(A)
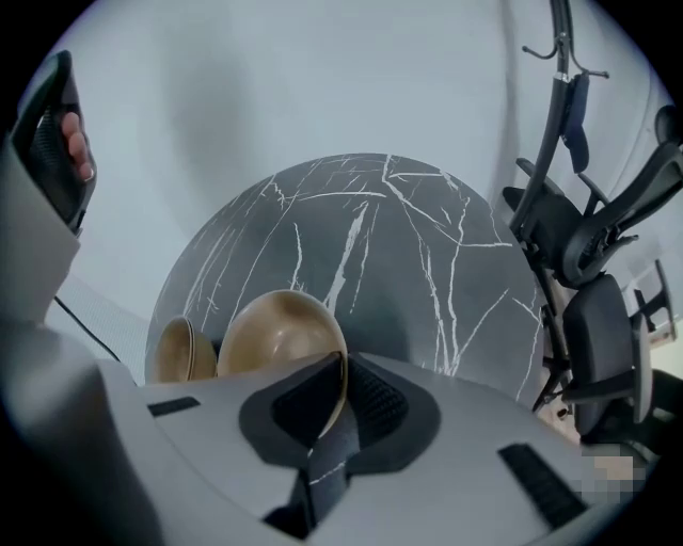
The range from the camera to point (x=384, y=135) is 40.7 cm.
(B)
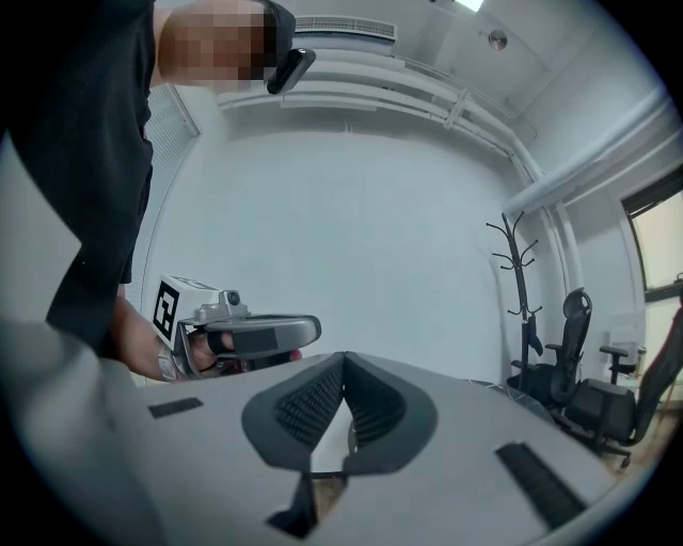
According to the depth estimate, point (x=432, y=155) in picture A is 46.3 cm from the camera.
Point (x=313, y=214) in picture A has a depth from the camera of 27.1 cm.
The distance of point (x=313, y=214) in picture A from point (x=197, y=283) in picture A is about 28.6 cm.
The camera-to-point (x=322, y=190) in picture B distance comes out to 101.3 cm.
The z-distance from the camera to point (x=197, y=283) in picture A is 27.1 cm.
